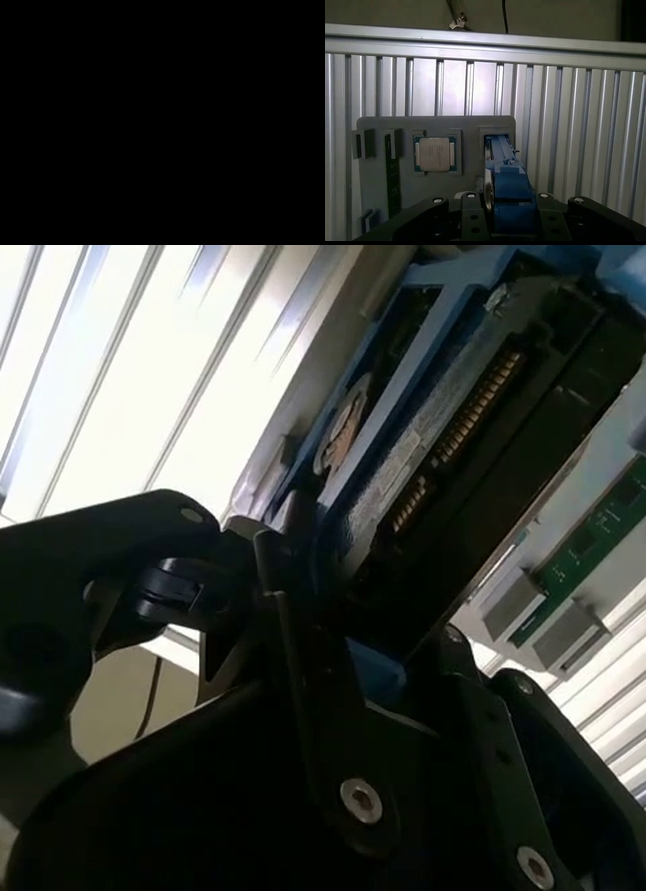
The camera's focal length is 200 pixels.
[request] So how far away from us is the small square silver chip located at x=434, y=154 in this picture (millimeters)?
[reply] It's roughly 245 millimeters from the lens.
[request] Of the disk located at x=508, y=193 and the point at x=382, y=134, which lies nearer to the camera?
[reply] I'd say the disk located at x=508, y=193.
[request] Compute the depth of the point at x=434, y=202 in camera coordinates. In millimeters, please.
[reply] Estimated at 103 millimeters.
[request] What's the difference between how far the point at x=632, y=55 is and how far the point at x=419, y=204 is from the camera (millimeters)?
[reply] Roughly 165 millimeters farther from the camera.
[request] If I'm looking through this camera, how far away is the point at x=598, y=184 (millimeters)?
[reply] Around 278 millimeters.
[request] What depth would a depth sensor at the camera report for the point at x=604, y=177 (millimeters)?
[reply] Looks like 278 millimeters.
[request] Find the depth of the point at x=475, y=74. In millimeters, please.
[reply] It's 259 millimeters away.
